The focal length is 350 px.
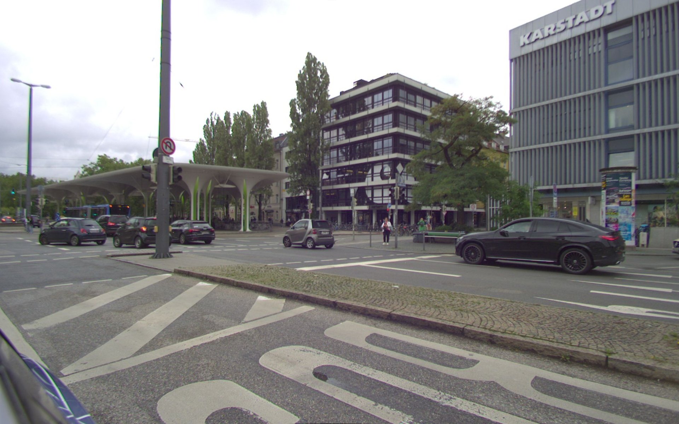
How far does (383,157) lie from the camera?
5123 cm

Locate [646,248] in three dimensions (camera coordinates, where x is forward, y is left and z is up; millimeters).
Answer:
(8978, -7939, -943)

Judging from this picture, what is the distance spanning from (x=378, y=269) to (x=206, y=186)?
37.6 meters

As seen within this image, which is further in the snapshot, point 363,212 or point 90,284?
point 363,212

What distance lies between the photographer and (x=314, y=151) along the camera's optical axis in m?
55.6

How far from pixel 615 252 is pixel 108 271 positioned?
1337 centimetres

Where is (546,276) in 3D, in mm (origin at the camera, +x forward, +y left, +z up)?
(9218, -5551, -1671)

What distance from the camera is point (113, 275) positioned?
869 cm

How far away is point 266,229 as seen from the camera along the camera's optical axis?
46.6 meters

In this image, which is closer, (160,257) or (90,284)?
(90,284)

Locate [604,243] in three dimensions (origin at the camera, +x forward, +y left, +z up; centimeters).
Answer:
(926, -710, -84)

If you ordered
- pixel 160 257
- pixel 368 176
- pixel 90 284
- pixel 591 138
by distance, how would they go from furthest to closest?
1. pixel 368 176
2. pixel 591 138
3. pixel 160 257
4. pixel 90 284

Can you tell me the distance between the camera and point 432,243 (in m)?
22.0

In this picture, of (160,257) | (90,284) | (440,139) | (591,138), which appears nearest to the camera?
(90,284)

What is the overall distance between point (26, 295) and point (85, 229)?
47.3ft

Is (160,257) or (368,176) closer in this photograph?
(160,257)

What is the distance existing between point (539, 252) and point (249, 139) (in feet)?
220

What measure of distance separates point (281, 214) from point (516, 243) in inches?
2604

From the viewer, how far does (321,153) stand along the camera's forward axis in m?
64.7

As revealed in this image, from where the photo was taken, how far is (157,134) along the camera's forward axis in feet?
39.3

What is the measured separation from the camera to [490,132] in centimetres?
2062

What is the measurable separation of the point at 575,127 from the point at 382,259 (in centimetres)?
2926

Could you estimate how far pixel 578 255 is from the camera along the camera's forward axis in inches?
386
